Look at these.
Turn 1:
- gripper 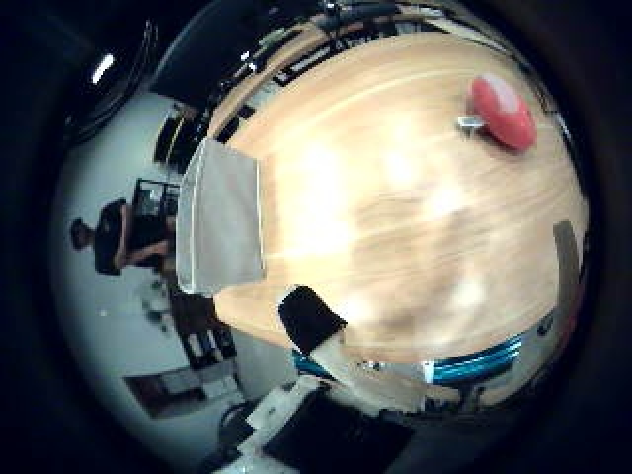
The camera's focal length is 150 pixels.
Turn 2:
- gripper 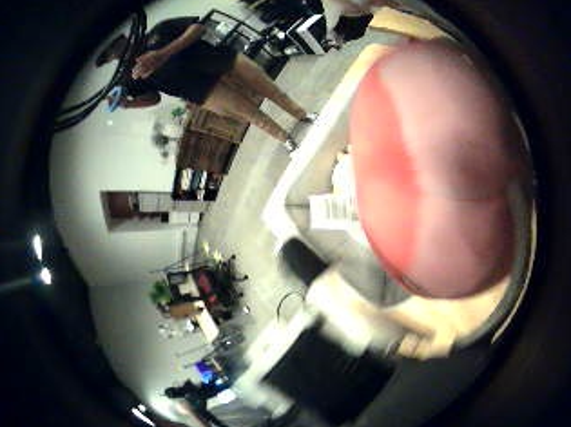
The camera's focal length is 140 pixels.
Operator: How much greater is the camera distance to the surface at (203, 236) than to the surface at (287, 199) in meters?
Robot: 2.593 meters
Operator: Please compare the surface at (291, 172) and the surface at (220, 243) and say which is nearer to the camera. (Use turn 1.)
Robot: The surface at (220, 243)
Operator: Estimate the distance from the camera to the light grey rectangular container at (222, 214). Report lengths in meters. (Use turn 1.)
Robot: 0.266 meters
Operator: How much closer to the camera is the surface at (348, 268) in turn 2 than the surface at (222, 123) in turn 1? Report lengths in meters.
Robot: 0.306 meters
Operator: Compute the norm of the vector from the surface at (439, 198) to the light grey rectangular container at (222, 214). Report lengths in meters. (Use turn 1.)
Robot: 0.368 meters
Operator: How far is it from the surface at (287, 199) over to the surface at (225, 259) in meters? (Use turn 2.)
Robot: 2.390 meters
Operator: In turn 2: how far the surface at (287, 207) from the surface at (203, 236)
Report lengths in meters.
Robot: 3.251 meters
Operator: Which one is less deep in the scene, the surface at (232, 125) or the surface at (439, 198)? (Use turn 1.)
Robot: The surface at (439, 198)
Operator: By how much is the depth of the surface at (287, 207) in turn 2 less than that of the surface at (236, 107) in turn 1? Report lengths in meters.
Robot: 0.200 meters
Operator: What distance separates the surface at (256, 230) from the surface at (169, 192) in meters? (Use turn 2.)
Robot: 1.678 meters
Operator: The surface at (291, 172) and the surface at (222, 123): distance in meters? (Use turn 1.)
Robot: 0.539 meters
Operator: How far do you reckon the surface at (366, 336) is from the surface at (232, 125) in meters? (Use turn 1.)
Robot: 2.809 meters
